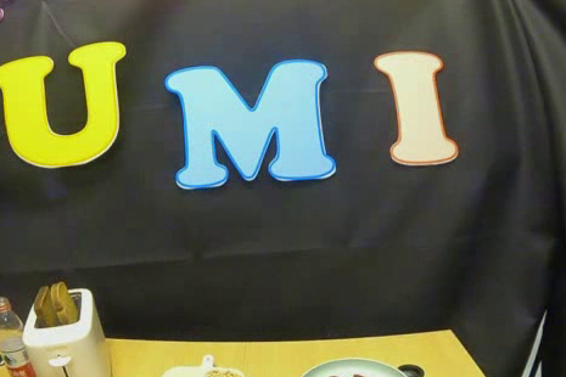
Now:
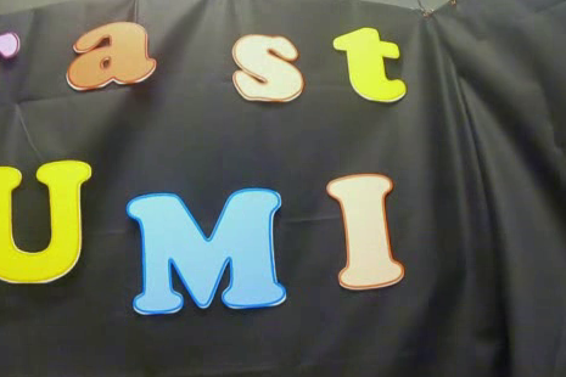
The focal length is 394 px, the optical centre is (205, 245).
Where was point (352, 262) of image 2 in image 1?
[404, 136]
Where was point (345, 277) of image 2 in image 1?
[396, 152]
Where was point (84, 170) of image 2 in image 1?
[118, 50]
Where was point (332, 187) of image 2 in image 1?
[380, 62]
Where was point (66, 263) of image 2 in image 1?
[104, 141]
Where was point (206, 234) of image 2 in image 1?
[250, 104]
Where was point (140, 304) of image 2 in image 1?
[183, 179]
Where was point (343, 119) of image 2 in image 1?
[387, 1]
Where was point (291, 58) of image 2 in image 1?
out of view
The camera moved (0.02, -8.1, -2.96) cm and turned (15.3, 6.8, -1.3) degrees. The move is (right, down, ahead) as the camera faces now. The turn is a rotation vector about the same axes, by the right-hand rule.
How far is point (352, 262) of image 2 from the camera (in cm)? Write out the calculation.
In image 1: (404, 136)
Lens distortion: too large to triangulate
Depth by eye ≈ 84.4 cm
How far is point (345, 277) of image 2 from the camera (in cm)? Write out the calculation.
In image 1: (396, 152)
Lens distortion: too large to triangulate
Depth by eye ≈ 84.1 cm
